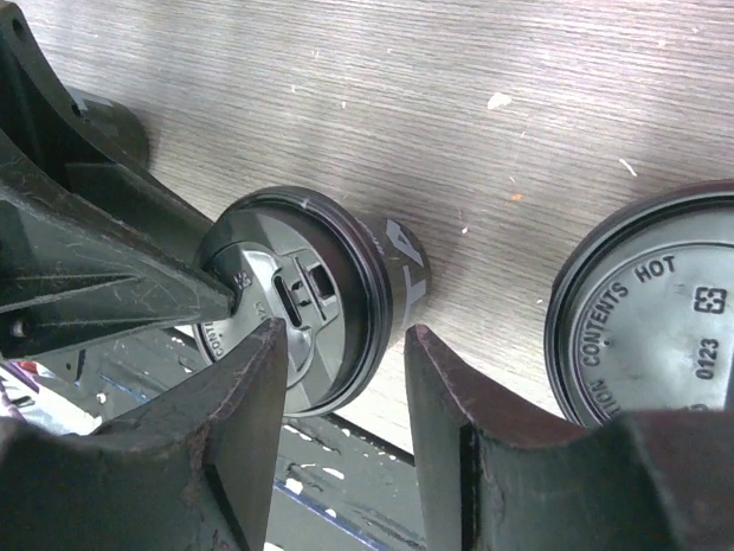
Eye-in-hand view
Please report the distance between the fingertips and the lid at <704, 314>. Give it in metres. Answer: ~0.094 metres.
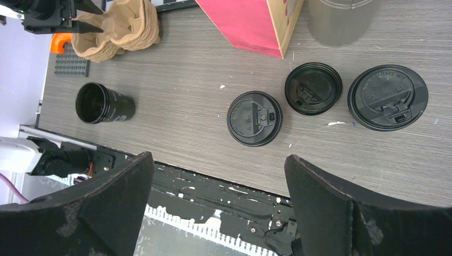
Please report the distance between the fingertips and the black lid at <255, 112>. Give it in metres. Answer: ~0.223 metres.
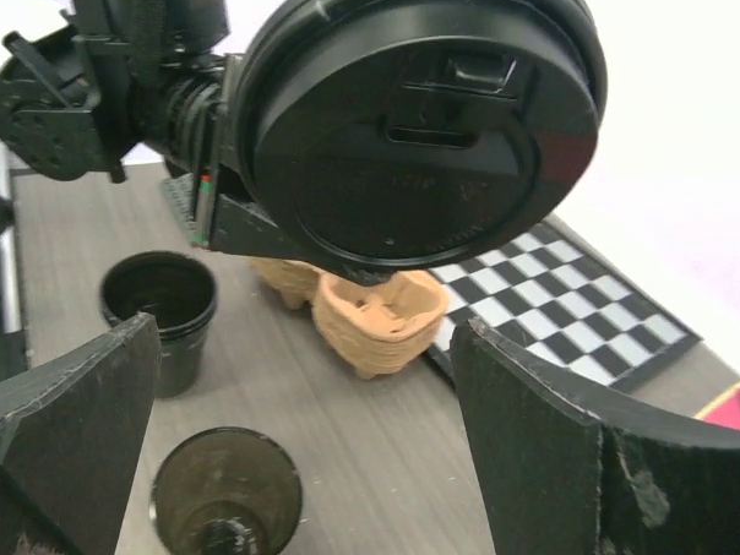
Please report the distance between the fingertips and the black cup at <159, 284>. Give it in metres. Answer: ~0.324 metres.
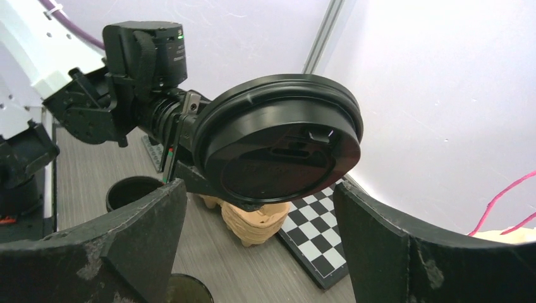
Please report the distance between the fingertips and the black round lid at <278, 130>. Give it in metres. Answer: ~0.046 metres.
